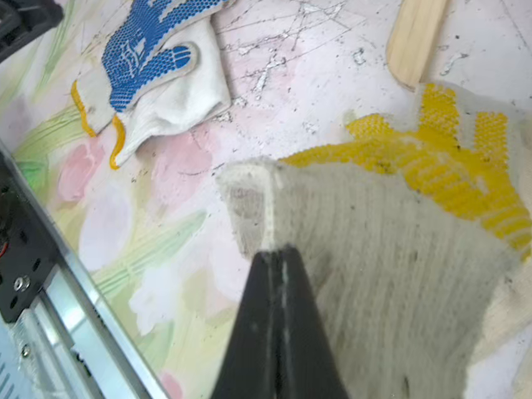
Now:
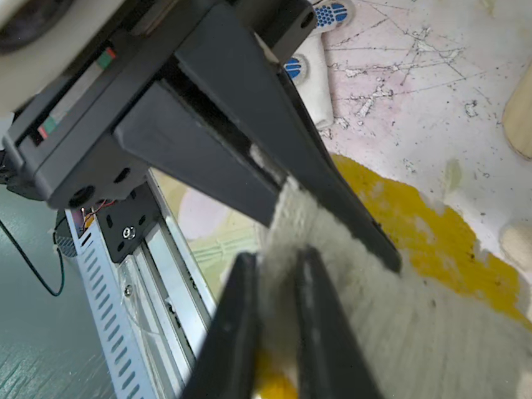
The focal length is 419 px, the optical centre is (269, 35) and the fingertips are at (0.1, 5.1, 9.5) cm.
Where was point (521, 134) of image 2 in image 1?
[405, 67]
